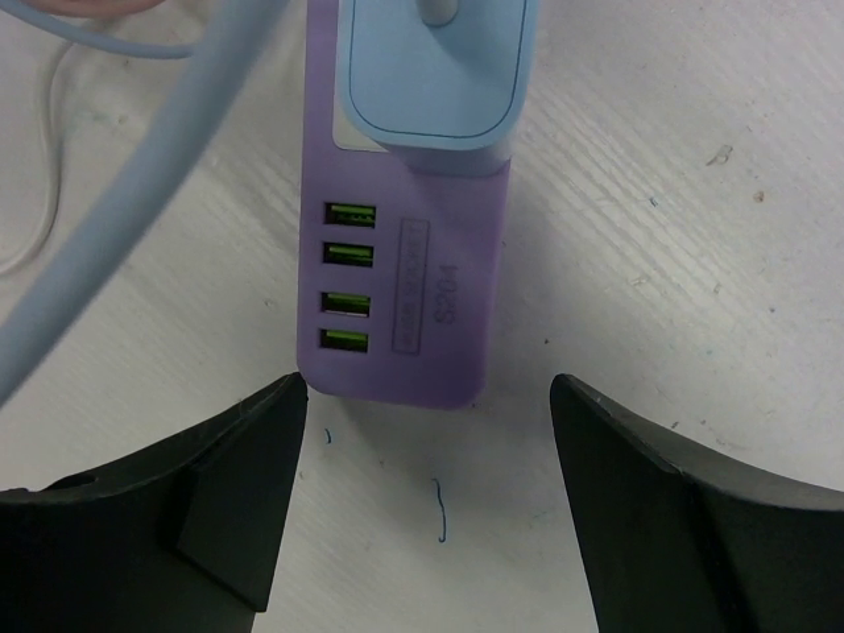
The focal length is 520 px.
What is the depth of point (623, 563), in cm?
9.5
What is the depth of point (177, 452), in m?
0.089
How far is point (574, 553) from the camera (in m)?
0.168
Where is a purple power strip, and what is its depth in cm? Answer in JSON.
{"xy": [429, 284], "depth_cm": 12.3}
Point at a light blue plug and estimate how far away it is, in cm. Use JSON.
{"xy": [435, 92], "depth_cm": 7.3}
